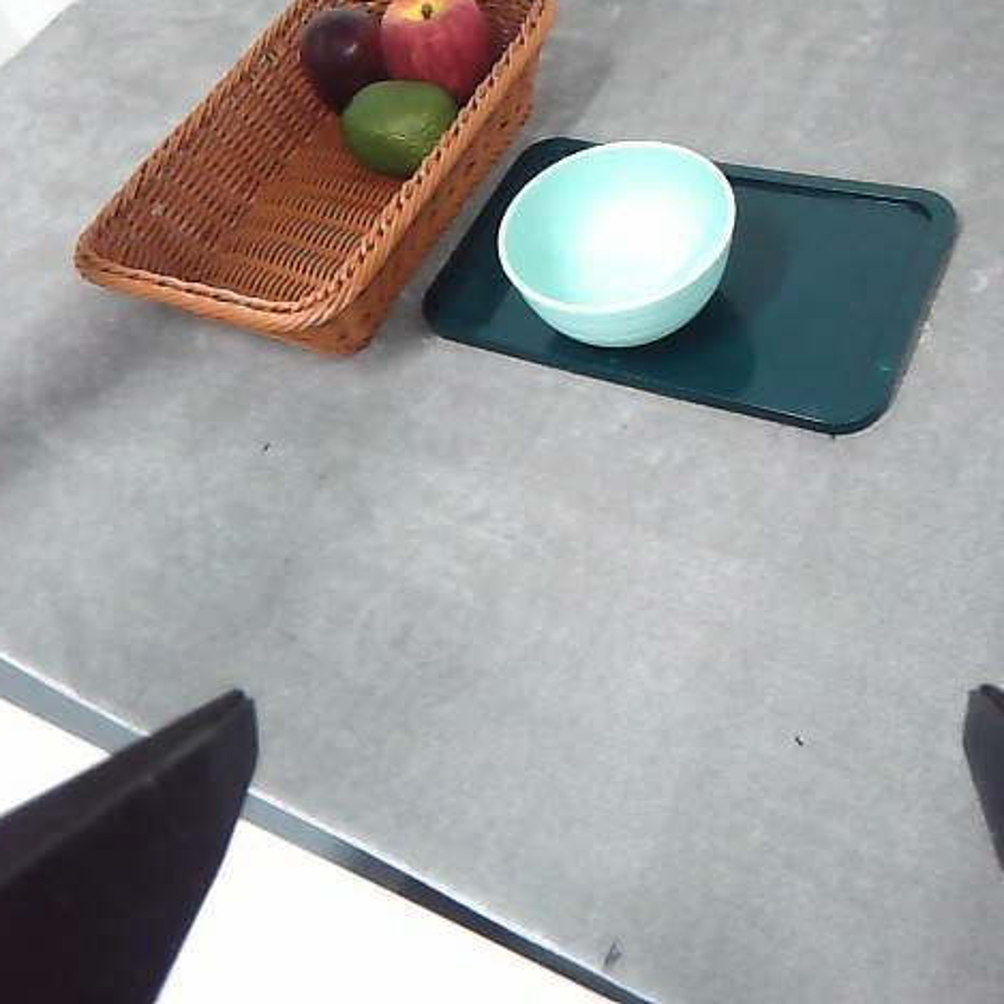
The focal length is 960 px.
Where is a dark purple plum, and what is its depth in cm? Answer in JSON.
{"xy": [341, 48], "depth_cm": 60.1}
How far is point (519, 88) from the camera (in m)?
0.60
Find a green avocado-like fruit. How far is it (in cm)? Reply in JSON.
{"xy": [401, 127], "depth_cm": 56.4}
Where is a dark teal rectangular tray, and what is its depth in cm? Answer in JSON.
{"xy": [827, 296], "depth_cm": 50.3}
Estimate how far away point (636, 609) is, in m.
0.43
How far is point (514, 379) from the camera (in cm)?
51.9
